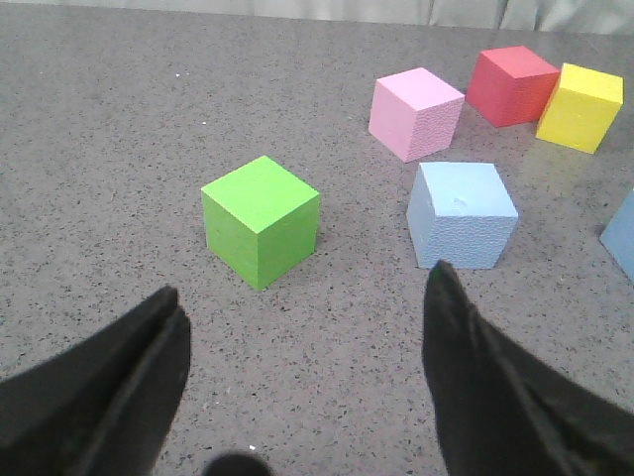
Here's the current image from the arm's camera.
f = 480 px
Operator: please estimate depth for the green cube at (263, 221)
Robot: Around 321 millimeters.
Operator: Distance of the spot at pixel (94, 299) from the lens?
Robot: Roughly 342 millimeters from the viewpoint.
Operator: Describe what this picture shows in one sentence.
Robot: Several cubes in different colours sit on a speckled grey surface, with two dark, blurry gripper fingers in the foreground.
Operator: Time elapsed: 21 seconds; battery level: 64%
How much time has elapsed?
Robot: The time elapsed is 21 seconds.
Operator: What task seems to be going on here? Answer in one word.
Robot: Picking
Operator: Is the gap between the camera and the spot at pixel (514, 363) smaller than 54 millimeters?
Robot: no
Operator: Not the pixel distance, the real one: how far is the spot at pixel (514, 363) from the green cube at (263, 221)?
Robot: I get 250 millimeters.
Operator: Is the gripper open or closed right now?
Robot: It is open.
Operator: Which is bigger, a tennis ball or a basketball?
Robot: A basketball is bigger than a tennis ball.
